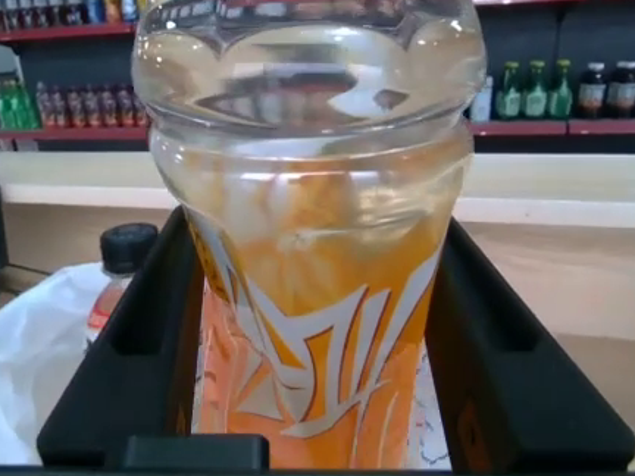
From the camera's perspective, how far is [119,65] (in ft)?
6.01

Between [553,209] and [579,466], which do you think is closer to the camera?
[579,466]

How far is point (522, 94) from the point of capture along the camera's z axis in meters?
1.66

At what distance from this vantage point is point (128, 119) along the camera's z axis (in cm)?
177.2

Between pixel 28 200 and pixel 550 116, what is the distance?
164.4cm

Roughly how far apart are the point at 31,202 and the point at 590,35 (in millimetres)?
1838

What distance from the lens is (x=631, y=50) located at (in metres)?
1.68

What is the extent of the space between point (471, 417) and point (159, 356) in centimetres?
5.4

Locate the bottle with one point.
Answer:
(310, 257)

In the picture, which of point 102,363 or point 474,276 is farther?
point 474,276

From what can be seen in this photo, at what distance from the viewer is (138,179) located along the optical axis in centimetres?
44.4

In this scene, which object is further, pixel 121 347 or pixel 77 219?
pixel 77 219

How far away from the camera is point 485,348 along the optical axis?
84 mm

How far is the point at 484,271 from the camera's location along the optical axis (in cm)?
10.0

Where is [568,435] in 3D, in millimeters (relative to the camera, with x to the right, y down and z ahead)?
(34, 27, 70)

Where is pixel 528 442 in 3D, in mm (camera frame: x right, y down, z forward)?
(28, 28, 69)

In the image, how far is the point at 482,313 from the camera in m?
0.09

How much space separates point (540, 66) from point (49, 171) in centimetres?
161.8
